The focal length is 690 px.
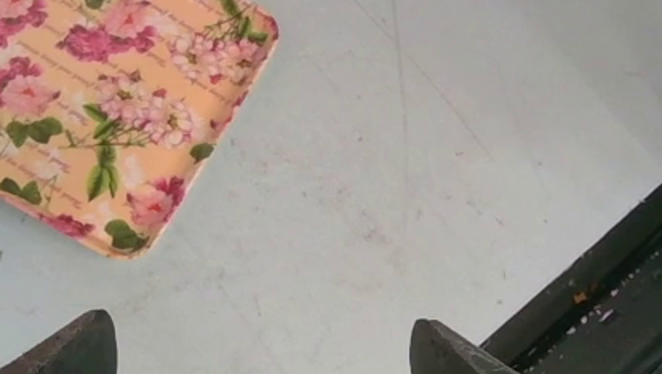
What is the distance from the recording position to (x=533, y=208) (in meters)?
0.53

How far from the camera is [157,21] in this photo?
50.2 cm

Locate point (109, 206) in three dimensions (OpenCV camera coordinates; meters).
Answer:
(-0.150, 0.014, 0.453)

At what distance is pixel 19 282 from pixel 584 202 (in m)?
0.41

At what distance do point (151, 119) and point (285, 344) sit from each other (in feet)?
0.60

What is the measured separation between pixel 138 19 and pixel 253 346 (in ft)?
0.81

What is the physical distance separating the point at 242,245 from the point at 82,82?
0.525 feet

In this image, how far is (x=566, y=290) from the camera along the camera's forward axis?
51.6 cm

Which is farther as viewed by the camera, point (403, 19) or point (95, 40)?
point (403, 19)

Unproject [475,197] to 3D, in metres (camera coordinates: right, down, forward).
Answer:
(0.105, 0.009, 0.520)

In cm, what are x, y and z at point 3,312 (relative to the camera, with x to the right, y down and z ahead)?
(-21.1, 8.0, 41.9)

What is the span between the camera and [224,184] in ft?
1.57

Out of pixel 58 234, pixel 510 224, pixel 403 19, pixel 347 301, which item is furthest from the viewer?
pixel 403 19

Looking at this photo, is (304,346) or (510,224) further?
(510,224)

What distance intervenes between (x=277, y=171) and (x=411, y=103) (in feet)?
0.39

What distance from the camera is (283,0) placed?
535 millimetres

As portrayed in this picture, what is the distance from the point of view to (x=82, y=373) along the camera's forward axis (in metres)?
0.12

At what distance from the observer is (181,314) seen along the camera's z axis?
0.45 meters

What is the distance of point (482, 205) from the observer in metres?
0.52

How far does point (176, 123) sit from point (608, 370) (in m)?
0.35

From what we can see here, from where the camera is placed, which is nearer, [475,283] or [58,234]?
[58,234]

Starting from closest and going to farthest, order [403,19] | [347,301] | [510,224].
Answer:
[347,301] → [510,224] → [403,19]

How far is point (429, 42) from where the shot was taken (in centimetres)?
55.3
